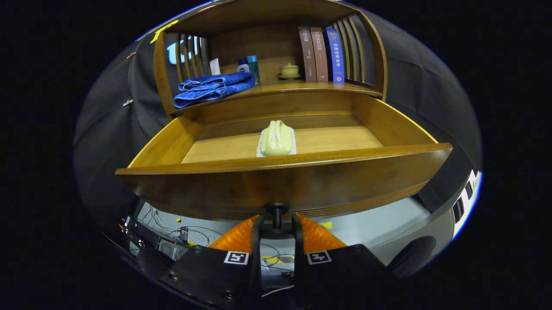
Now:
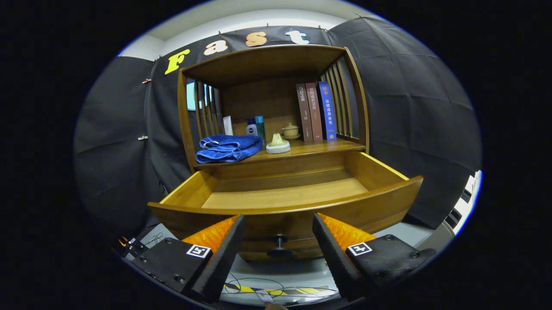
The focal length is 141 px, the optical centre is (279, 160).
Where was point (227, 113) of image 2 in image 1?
[215, 57]
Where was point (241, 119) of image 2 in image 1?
[231, 61]
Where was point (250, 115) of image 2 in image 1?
[242, 56]
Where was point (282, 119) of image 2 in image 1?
[280, 60]
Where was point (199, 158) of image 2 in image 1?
[178, 102]
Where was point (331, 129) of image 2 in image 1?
[339, 71]
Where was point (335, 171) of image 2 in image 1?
[341, 116]
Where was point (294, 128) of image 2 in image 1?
[294, 67]
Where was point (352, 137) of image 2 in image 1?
[364, 83]
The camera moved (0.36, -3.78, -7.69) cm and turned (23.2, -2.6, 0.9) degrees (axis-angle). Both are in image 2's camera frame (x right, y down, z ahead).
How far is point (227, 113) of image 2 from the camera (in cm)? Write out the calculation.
Same point in image 1: (215, 57)
Lens distortion: too large to triangulate
Depth ≈ 66.4 cm
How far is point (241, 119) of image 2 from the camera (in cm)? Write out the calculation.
Same point in image 1: (231, 61)
Lens distortion: too large to triangulate
Depth ≈ 67.4 cm
